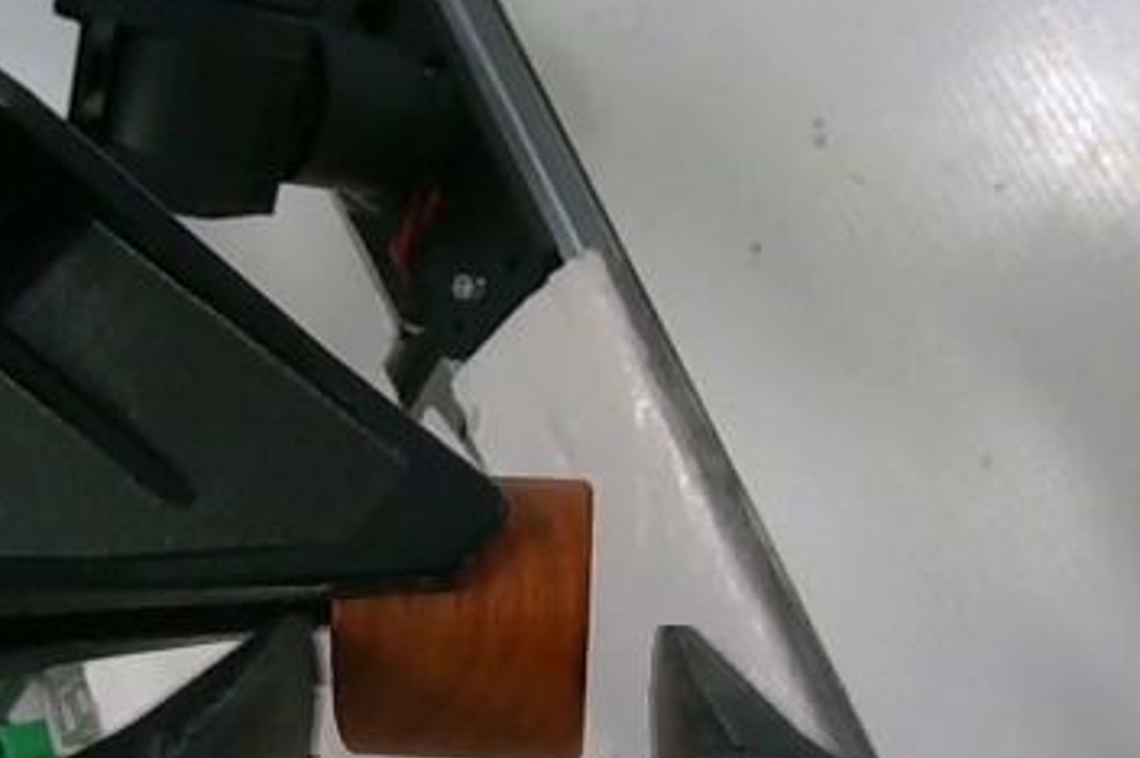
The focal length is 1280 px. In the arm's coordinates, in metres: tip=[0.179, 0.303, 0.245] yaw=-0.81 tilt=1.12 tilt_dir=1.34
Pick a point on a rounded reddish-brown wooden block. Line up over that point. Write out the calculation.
Rounded reddish-brown wooden block: pixel (471, 672)
Spot straight below the gripper: (482, 647)
Gap right in the picture ≈ 0.001 m
Gap up in the picture ≈ -0.002 m
Picture right, in the arm's axes = (cos(yaw), sin(yaw)) = (cos(-0.81), sin(-0.81)) = (0.689, -0.724)
Picture up, in the arm's axes = (-sin(yaw), cos(yaw)) = (0.724, 0.689)
Move = gap right · picture right + gap up · picture up = 0.001 · (0.689, -0.724) + (-0.002) · (0.724, 0.689) = (-0.001, -0.002) m
New position = tip + move = (0.179, 0.303) + (-0.001, -0.002) = (0.178, 0.301) m
Length of the move = √((-0.001)² + (-0.002)²) = 0.002 m
Lined up before the move (within 0.02 m)? 0.002 < 0.02, so yes
